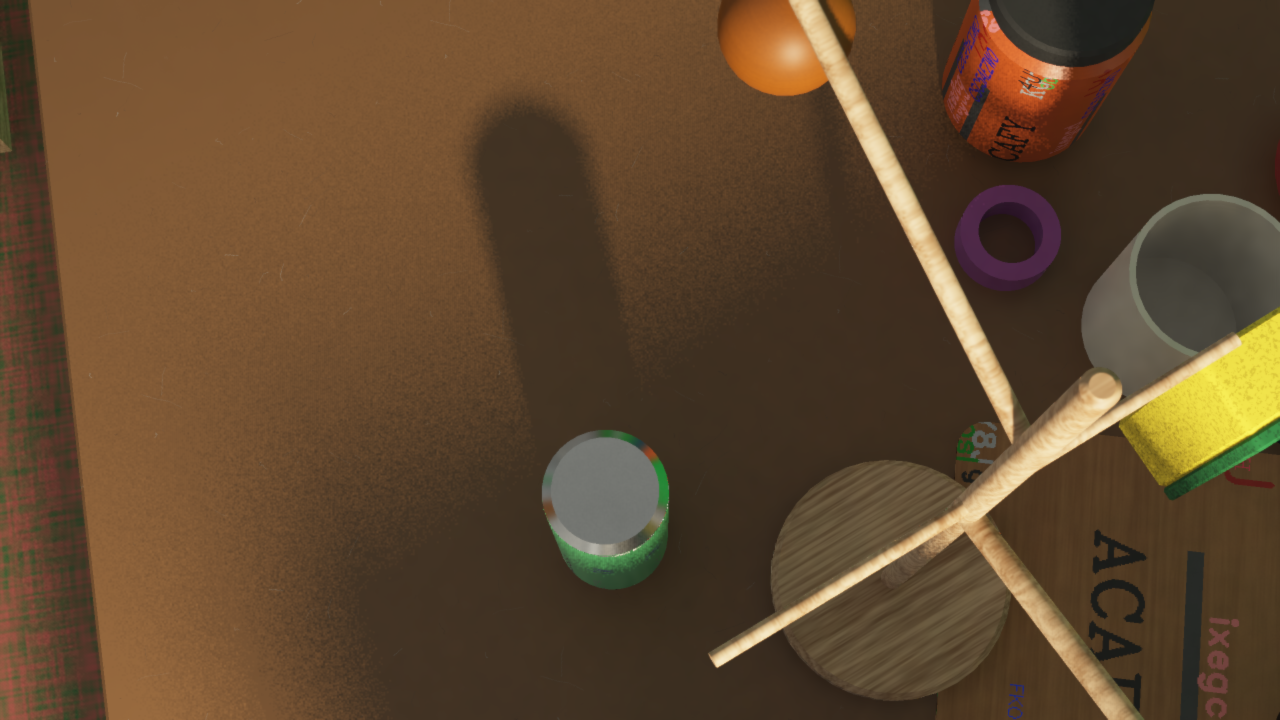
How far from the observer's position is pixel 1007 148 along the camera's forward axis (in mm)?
877

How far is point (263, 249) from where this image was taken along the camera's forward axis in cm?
89.2

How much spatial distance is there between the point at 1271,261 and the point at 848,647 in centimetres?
26.7

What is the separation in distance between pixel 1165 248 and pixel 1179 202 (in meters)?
0.074

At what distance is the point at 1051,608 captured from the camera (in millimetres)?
603

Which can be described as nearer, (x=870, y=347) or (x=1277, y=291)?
(x=1277, y=291)

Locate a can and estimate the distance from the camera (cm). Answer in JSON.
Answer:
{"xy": [608, 507], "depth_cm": 72.3}

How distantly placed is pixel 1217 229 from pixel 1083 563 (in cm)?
17.2

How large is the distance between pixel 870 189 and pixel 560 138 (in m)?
0.162

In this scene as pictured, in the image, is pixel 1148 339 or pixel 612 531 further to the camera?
pixel 1148 339

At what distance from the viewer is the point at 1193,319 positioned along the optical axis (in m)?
0.873

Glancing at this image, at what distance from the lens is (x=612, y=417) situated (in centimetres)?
86.9

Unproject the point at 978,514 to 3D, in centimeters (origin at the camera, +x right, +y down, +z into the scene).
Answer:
(11.7, 5.3, 60.6)

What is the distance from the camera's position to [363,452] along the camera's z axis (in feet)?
2.841

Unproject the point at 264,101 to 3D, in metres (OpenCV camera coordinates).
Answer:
(-0.195, -0.134, 0.911)

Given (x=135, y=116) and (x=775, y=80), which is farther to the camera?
(x=135, y=116)

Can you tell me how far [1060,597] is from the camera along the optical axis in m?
0.843

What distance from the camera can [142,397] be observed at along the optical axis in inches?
34.41
